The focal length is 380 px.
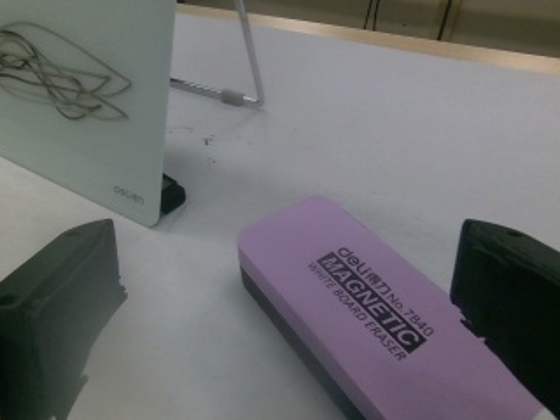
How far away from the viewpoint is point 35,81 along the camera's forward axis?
20.9cm

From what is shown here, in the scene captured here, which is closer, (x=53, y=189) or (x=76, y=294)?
(x=76, y=294)

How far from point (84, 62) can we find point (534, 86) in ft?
1.10

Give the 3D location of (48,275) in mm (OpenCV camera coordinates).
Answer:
(-42, 12, 65)

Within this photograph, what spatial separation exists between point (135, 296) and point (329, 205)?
98 mm

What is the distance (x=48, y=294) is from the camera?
0.06 meters

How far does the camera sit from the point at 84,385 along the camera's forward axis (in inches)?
5.52

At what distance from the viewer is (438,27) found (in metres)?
1.32

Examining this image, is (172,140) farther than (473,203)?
Yes

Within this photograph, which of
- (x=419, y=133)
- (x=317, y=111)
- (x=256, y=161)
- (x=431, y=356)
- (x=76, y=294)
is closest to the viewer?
(x=76, y=294)

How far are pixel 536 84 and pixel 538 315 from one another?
32.3cm

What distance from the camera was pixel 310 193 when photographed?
224mm

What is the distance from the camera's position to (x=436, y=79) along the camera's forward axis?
0.33m

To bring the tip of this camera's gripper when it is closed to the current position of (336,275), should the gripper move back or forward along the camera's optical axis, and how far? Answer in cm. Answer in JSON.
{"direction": "forward", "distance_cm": 3.5}

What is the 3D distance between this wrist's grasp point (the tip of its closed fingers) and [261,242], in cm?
4.8

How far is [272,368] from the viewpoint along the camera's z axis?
0.15m

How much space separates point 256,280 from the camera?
0.16 meters

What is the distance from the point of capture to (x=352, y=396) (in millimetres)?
123

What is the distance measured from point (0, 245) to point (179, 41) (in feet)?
0.97

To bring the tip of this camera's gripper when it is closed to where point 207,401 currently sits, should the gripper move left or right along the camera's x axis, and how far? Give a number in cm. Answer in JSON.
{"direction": "left", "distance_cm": 2.7}

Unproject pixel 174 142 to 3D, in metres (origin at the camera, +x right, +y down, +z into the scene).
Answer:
(-0.075, -0.047, 0.262)

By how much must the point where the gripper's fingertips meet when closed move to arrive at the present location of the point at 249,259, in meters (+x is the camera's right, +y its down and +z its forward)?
(-0.012, 0.014, 0.042)

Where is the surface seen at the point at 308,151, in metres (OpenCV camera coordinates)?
(0.018, -0.039, 0.255)

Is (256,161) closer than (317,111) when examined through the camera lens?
Yes

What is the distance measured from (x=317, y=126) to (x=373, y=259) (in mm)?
148

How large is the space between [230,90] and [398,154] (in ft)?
0.46

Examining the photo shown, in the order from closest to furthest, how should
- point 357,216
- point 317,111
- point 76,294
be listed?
1. point 76,294
2. point 357,216
3. point 317,111
